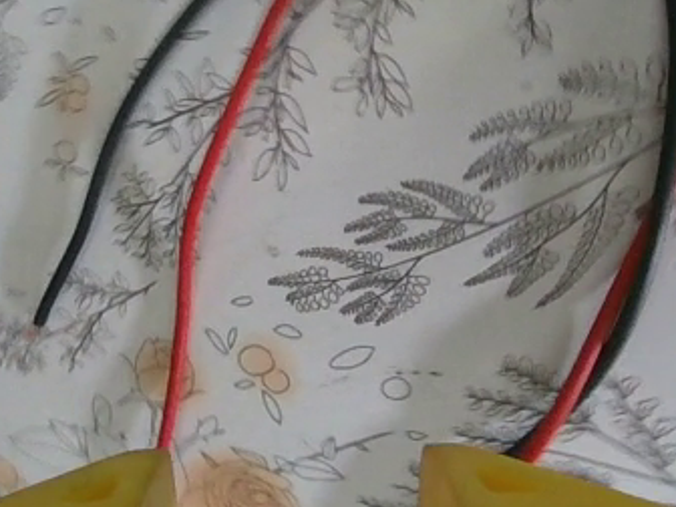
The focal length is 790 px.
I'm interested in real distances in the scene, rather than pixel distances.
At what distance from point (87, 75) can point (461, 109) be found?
8.0cm

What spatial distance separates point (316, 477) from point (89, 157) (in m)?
0.090

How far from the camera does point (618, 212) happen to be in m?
0.142

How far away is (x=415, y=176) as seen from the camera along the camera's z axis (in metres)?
0.151

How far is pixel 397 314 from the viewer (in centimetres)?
16.4

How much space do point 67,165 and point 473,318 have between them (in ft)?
0.314

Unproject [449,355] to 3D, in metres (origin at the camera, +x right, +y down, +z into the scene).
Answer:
(0.022, 0.020, 0.164)

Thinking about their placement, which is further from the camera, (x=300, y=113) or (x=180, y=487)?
(x=180, y=487)

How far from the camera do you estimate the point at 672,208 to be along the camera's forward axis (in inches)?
5.46

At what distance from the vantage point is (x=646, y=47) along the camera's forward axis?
0.130 m

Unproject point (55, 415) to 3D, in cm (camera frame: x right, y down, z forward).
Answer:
(-7.5, 4.3, 20.8)

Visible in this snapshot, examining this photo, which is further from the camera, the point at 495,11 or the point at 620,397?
the point at 620,397

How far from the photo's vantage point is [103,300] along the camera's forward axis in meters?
0.187

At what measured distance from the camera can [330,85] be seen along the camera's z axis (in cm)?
14.9

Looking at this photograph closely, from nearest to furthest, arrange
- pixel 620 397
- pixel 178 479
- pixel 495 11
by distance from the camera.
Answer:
1. pixel 495 11
2. pixel 620 397
3. pixel 178 479

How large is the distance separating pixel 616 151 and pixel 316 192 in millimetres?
57

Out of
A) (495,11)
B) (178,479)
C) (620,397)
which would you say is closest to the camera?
(495,11)

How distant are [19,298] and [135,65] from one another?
0.241 ft

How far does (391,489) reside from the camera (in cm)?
18.2

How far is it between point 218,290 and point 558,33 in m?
0.089

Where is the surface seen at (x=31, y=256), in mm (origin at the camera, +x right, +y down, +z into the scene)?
(-75, 1, 189)

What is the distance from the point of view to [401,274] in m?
0.160

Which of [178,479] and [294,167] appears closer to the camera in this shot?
[294,167]
